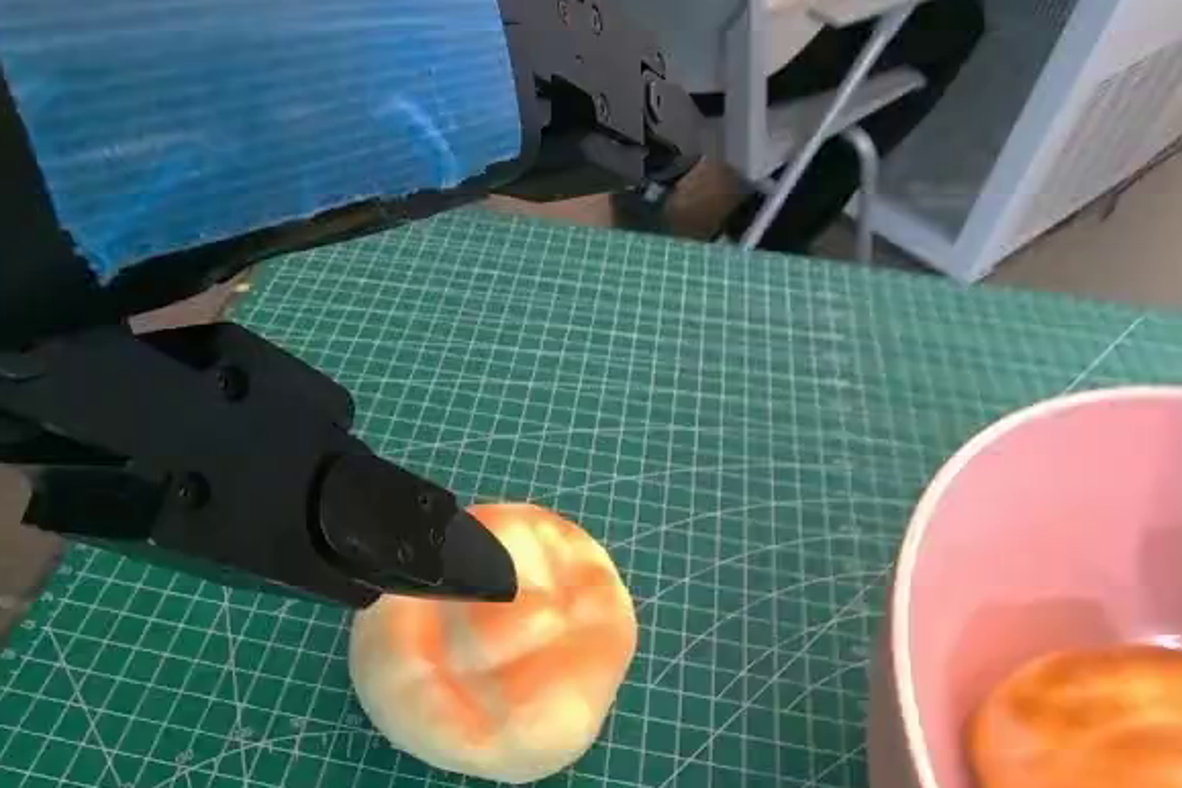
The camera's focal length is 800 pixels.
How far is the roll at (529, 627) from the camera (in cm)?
20.8
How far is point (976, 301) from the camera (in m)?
0.370
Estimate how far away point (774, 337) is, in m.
0.346
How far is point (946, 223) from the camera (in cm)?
128.8
